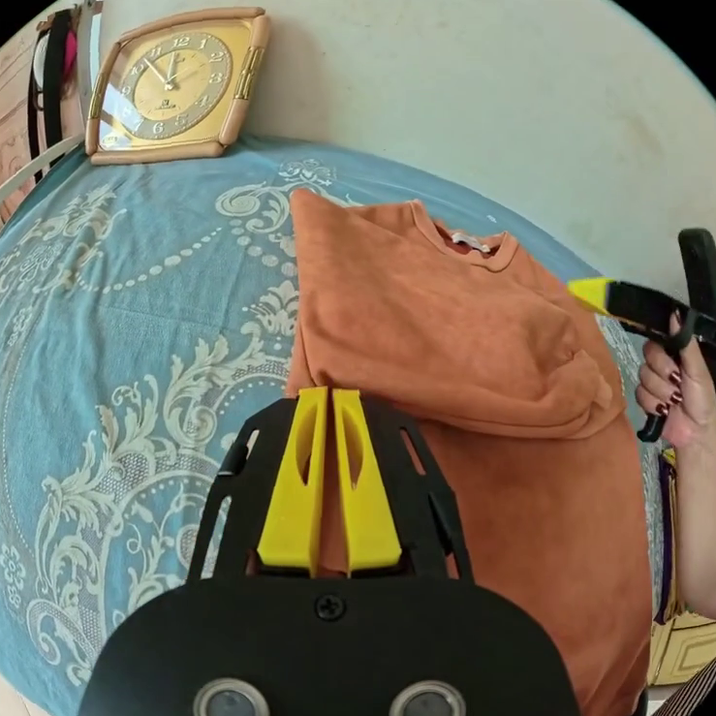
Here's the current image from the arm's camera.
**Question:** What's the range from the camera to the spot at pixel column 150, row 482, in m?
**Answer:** About 0.156 meters.

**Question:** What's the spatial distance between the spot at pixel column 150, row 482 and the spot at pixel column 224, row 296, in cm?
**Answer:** Approximately 19.4 centimeters.

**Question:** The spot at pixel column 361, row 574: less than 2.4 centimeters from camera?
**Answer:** no

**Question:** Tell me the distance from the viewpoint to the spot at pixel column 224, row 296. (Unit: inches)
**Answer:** Somewhere near 10.4 inches.

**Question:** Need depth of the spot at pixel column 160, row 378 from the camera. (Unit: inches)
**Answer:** It's about 7.9 inches away.

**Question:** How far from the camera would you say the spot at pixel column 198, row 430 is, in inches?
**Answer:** The spot at pixel column 198, row 430 sits about 7.5 inches away.

